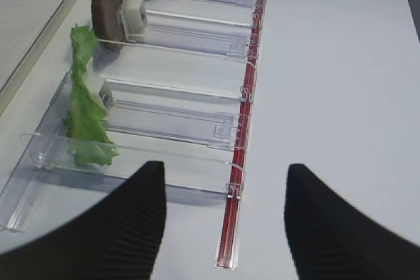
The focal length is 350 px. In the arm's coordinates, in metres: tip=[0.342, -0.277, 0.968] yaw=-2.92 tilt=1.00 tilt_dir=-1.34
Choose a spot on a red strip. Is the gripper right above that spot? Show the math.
Red strip: at (241, 161)
Going straight down, the gripper lands at: (232, 276)
Gap right in the image ≈ 0.008 m
Gap up in the image ≈ 0.097 m
Image right, in the arm's axes = (cos(yaw), sin(yaw)) = (cos(-2.92), sin(-2.92)) = (-0.976, -0.220)
Image up, in the arm's axes = (-sin(yaw), cos(yaw)) = (0.220, -0.976)
Move = gap right × image right + gap up × image up = 0.008 × (-0.976, -0.220) + 0.097 × (0.220, -0.976) = (0.014, -0.096) m
New position = tip + move = (0.342, -0.277) + (0.014, -0.096) = (0.356, -0.373) m
Length of the move = √(0.014² + (-0.096)²) = 0.097 m
Lined up (within 0.02 m)? 0.097 ≥ 0.02, so no
